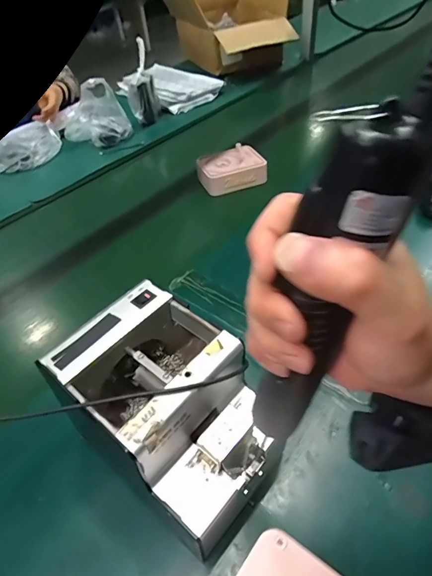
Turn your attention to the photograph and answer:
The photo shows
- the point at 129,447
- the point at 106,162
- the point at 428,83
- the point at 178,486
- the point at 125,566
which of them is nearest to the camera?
the point at 428,83

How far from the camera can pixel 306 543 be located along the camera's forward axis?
365 millimetres

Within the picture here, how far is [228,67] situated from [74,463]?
1261mm

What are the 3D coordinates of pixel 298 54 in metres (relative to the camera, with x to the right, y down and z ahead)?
(0.273, -0.776, 1.314)

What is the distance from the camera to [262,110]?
1.199m

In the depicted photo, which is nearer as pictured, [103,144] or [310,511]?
[310,511]

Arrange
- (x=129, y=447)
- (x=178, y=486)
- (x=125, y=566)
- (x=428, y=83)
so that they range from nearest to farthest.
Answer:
1. (x=428, y=83)
2. (x=129, y=447)
3. (x=178, y=486)
4. (x=125, y=566)

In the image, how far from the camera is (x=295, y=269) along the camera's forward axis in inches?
5.73

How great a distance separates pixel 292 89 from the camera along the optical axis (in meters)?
1.405

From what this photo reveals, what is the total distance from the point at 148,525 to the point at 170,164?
994mm

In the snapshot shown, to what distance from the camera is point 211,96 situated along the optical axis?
44.15 inches

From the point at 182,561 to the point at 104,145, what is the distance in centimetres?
89.0

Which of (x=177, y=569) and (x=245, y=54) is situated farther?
(x=245, y=54)

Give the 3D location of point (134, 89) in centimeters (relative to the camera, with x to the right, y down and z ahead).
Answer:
(-20.2, -49.5, 98.4)

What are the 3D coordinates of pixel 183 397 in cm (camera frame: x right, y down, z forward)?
(-2.5, 8.3, 30.1)

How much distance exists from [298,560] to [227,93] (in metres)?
1.131

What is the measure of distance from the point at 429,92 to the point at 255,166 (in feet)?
2.216

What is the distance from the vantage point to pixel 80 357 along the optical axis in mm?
327

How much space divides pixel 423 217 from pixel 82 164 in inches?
29.86

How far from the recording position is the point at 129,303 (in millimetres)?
363

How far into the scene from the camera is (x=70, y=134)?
3.162 ft

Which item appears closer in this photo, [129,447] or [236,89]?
[129,447]

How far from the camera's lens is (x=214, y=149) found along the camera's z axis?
1.206 metres
